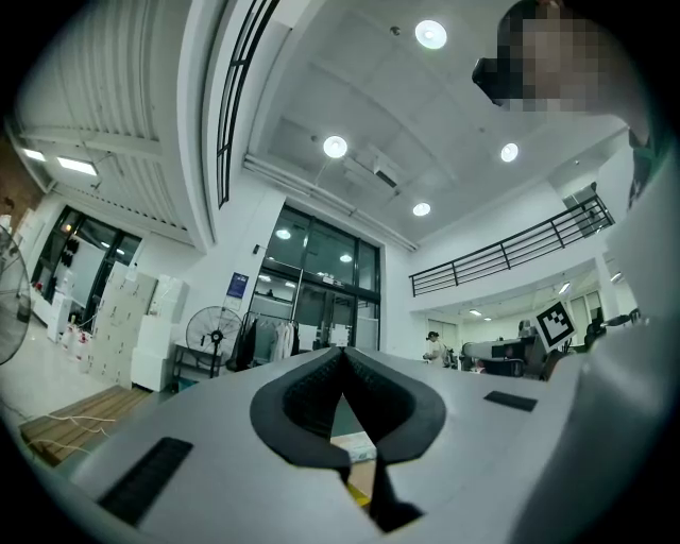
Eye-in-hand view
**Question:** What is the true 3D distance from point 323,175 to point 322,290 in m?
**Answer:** 3.77

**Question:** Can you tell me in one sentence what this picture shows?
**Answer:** A fisheye view over a gripper's dark jaws shows a bright, high-ceilinged white room with a railed balcony, large dark-framed windows, fans, hanging clothes and a person in the background, while someone with a blurred face is close by at the upper right.

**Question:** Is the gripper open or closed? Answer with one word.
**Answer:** Closed

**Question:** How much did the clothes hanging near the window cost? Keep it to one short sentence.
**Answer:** I can't tell their price from the photo.

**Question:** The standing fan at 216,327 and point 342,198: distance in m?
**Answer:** 5.04

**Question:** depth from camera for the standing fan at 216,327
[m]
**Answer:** 1.89

